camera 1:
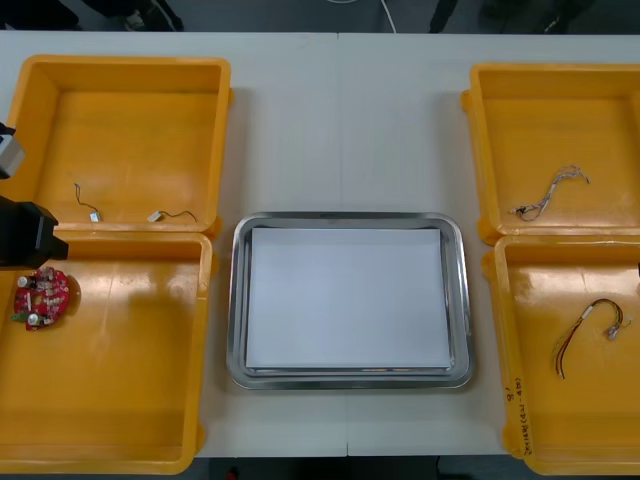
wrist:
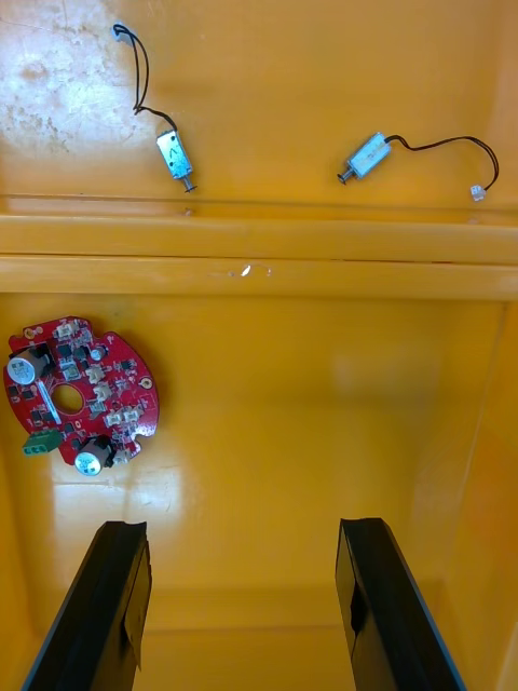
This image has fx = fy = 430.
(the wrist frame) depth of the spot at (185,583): 11.8 inches
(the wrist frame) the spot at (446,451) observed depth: 10.8 inches
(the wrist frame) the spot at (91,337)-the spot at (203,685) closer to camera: the spot at (91,337)
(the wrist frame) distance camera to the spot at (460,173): 8.7 inches
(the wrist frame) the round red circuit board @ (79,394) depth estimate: 9.6 inches
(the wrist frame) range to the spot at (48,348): 9.1 inches
